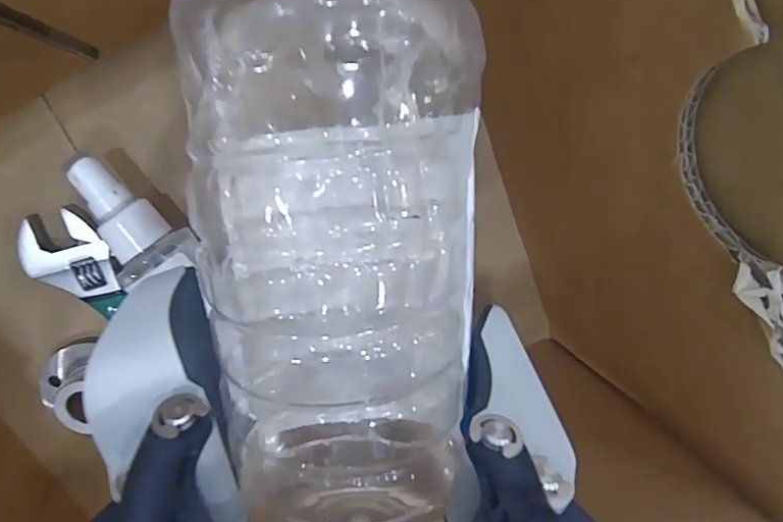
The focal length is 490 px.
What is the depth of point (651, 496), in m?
0.19
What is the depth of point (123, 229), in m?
0.21
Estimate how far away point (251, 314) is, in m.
0.10
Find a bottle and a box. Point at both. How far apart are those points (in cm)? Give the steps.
Bottle: at (328, 54), depth ≈ 8.4 cm
Box: at (669, 96), depth ≈ 12.9 cm
Offset across the image ≈ 9.2 cm
Depth offset = 12.9 - 8.4 = 4.5 cm
Distance = √(offset across the image² + depth offset²) = √(9.2² + 4.5²) = 10.2 cm
